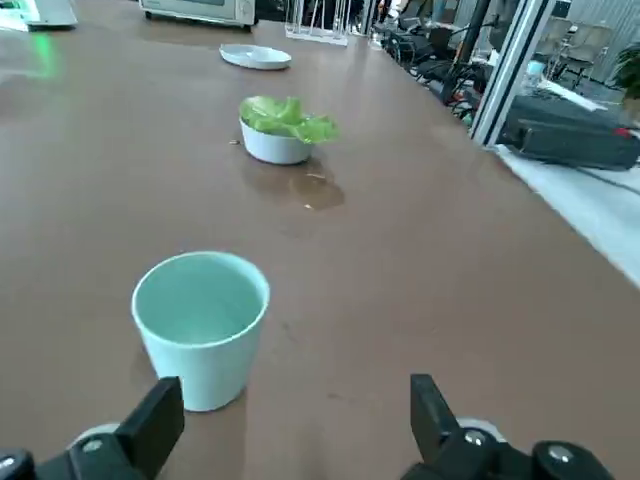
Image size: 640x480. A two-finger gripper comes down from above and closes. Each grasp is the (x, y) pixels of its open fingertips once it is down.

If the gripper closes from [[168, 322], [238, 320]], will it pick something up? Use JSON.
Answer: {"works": false, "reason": "misses"}

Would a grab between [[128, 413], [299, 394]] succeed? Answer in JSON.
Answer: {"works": false, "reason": "slips"}

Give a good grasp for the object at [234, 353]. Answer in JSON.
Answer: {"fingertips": [[126, 331], [275, 318]]}

